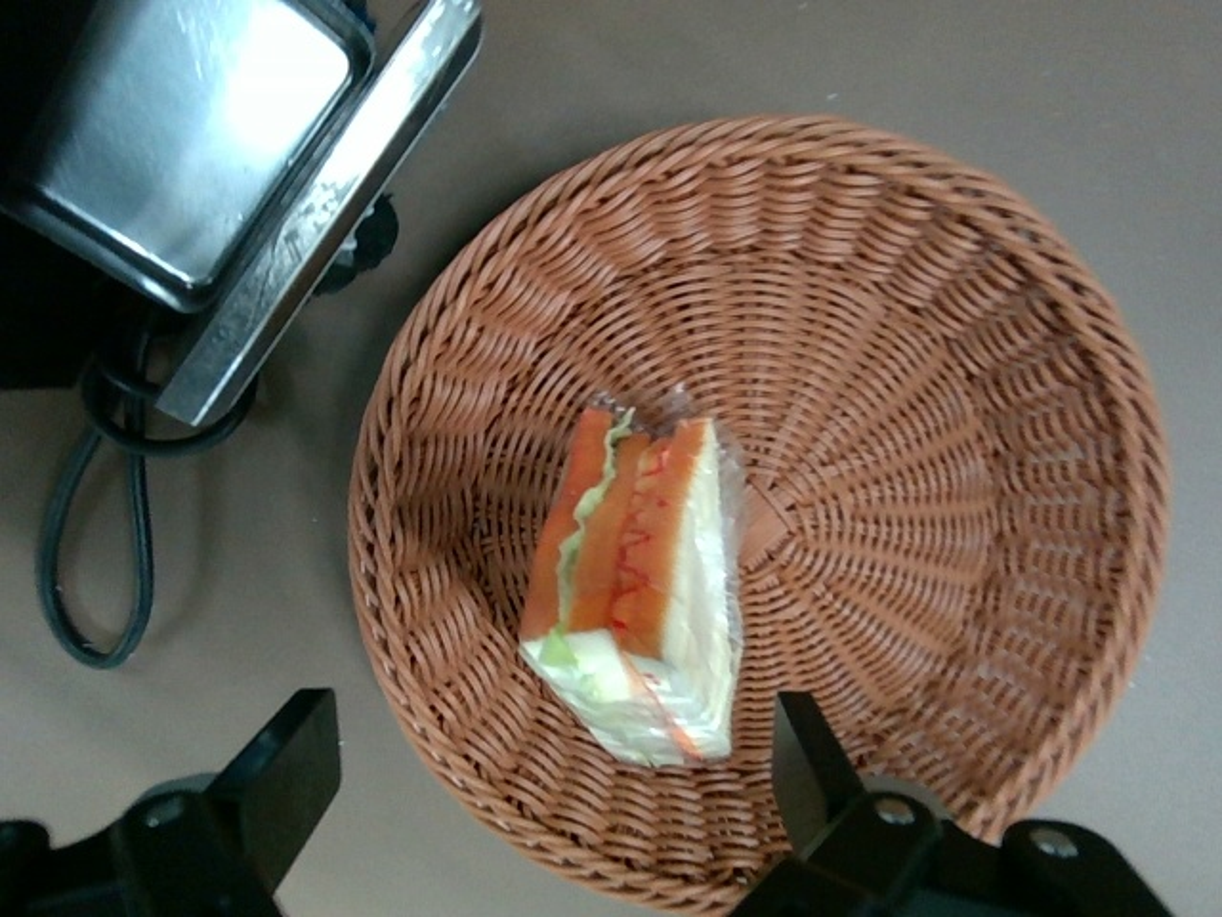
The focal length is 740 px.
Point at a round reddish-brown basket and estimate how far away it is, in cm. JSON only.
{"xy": [923, 373], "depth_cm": 29.6}
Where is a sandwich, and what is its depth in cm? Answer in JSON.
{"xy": [631, 619], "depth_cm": 19.1}
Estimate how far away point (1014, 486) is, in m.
0.300
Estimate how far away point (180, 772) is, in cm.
32.5
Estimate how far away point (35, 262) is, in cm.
23.4
